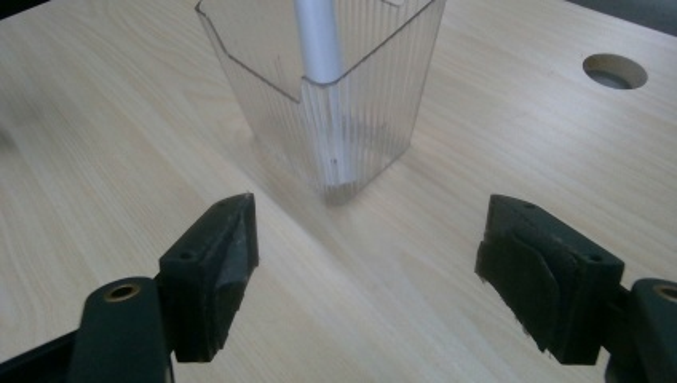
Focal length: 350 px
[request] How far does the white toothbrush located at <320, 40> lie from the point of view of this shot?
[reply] 182 mm
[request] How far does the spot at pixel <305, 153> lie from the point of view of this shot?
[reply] 207 mm
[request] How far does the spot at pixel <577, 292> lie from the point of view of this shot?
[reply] 67 mm
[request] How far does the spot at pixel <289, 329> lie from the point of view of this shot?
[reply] 196 mm
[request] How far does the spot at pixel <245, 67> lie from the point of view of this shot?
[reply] 189 mm
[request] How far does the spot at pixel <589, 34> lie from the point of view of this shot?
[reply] 331 mm
